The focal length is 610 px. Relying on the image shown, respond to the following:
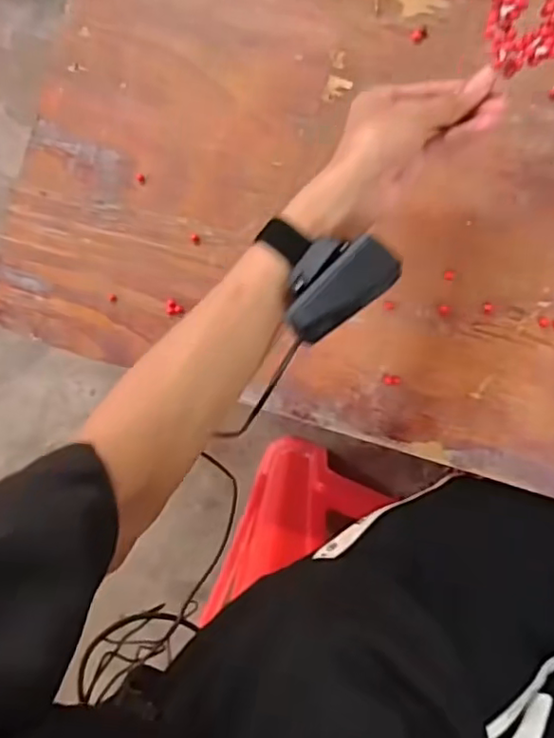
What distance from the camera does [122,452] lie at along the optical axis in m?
0.335

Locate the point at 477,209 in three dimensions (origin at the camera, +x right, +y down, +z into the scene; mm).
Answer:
(165, -133, 505)

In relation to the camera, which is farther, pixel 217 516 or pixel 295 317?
pixel 217 516

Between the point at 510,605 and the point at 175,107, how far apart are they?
0.502m

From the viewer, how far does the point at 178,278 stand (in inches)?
20.99

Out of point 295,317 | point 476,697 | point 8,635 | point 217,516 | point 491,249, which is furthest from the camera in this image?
point 217,516

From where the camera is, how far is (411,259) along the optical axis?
0.518m

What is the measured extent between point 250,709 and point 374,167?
335mm

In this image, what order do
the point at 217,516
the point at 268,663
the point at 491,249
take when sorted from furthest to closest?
the point at 217,516
the point at 491,249
the point at 268,663

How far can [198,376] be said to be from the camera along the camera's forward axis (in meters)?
0.351

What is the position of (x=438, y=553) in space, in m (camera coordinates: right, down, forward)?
(0.124, 0.140, 0.486)

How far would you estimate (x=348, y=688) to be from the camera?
388mm

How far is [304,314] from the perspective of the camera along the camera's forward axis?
343mm

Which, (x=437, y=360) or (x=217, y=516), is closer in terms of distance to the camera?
(x=437, y=360)

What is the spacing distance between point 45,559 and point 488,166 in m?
0.439

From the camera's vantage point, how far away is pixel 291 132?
52.0 centimetres

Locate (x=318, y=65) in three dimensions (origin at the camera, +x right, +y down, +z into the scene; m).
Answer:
(0.035, -0.263, 0.515)

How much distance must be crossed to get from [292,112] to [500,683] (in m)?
0.478

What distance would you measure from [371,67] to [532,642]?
0.490 metres

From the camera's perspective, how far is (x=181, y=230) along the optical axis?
0.532 m

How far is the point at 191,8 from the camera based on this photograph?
52.6cm

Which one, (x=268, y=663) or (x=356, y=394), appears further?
(x=356, y=394)

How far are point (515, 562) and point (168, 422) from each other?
33.5 centimetres
